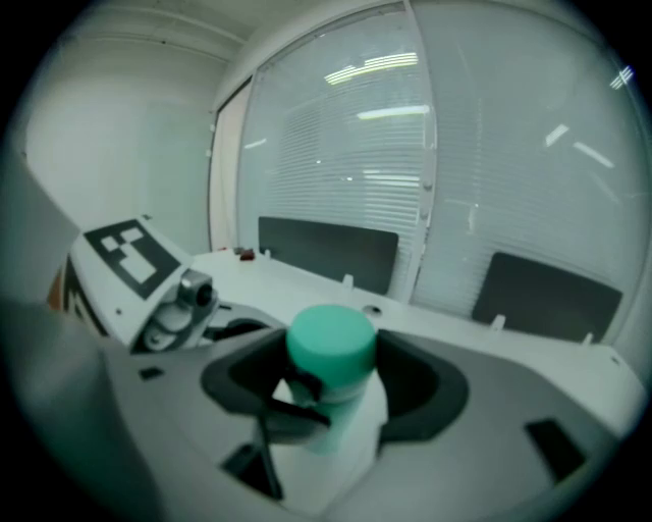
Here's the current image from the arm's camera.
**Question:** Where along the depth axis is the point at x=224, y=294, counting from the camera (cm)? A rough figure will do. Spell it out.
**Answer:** Forty-eight centimetres.

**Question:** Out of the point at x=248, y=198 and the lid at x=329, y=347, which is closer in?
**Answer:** The lid at x=329, y=347.

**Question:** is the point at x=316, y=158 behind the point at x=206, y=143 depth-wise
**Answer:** No.

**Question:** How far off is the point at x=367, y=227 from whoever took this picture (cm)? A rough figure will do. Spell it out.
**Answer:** Fifty-three centimetres.

